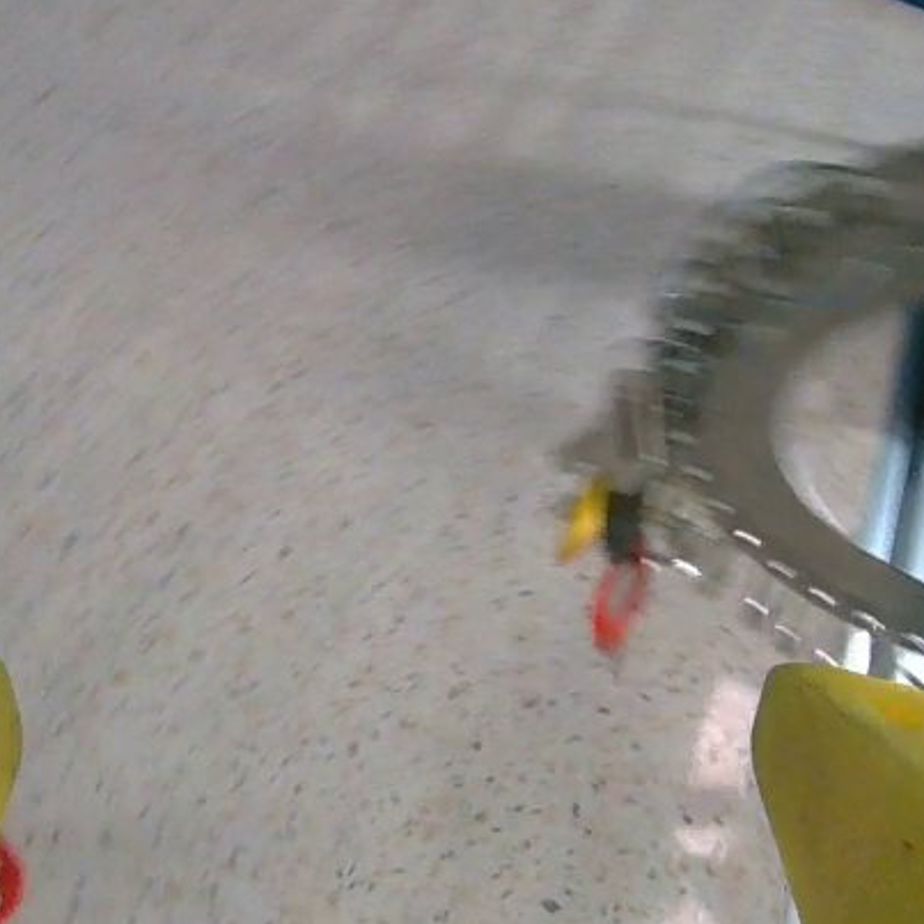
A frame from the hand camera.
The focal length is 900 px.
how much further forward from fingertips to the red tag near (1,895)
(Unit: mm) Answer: That'd be 85 mm.
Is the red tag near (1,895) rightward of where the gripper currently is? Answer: No.
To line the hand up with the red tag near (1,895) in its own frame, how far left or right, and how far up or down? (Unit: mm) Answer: You'd move 106 mm left and 168 mm down.
